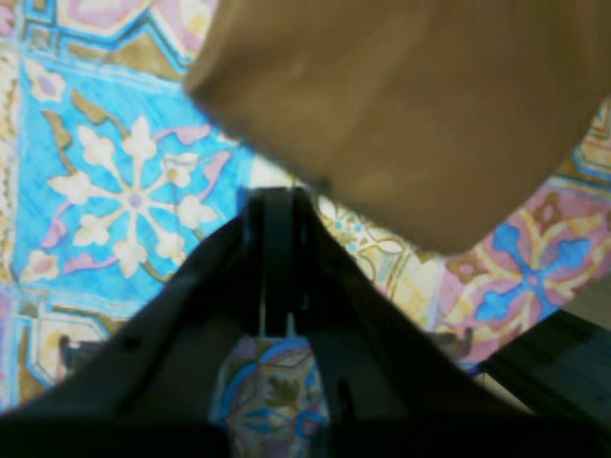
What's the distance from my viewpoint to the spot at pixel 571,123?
about 156 millimetres
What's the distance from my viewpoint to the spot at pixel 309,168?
about 140 millimetres
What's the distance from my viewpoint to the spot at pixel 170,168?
about 133 millimetres
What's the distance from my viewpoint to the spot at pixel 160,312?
about 68 millimetres
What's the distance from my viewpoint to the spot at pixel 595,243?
about 169 millimetres
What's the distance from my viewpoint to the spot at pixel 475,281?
about 163 millimetres
